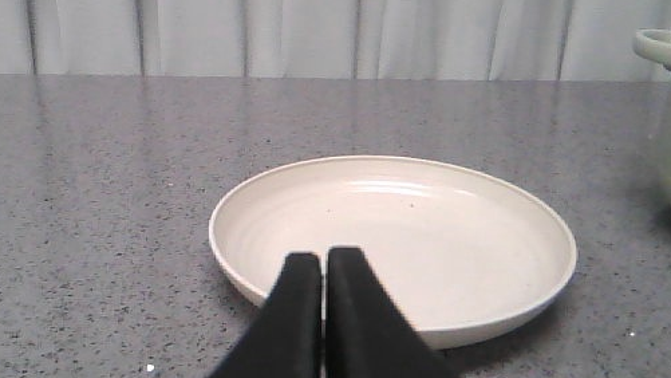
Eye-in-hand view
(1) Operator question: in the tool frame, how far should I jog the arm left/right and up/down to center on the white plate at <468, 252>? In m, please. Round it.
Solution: Right: 0.09 metres and down: 0.13 metres
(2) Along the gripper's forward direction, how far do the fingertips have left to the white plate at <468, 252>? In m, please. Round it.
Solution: Around 0.22 metres
